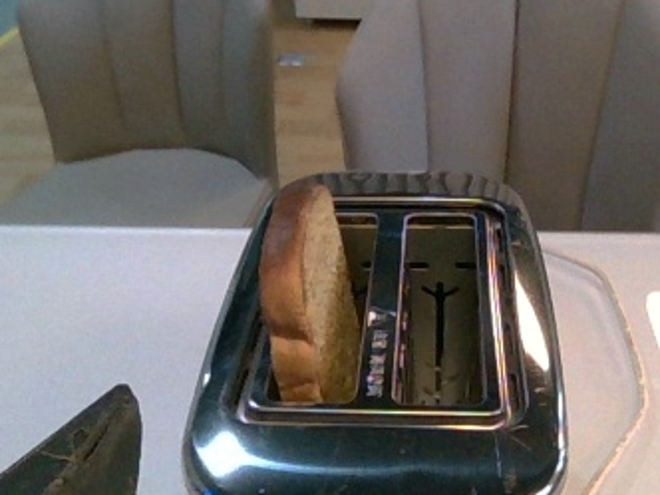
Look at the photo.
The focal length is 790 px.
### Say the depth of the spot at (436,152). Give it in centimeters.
116.1

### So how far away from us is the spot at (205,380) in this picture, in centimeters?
33.6

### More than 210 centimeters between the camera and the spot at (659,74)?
No

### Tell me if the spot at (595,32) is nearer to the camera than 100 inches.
Yes

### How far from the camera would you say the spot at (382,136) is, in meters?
1.085

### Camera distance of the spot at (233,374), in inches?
13.2

